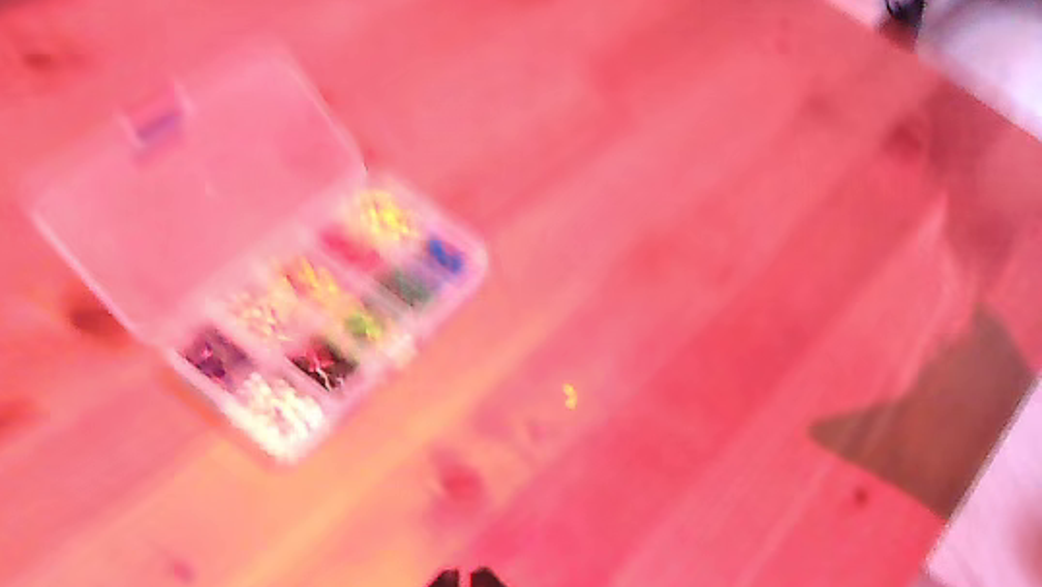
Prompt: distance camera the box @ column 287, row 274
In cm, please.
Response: It's 35.3 cm away.

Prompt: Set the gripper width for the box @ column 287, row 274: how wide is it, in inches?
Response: 5.5 in wide.

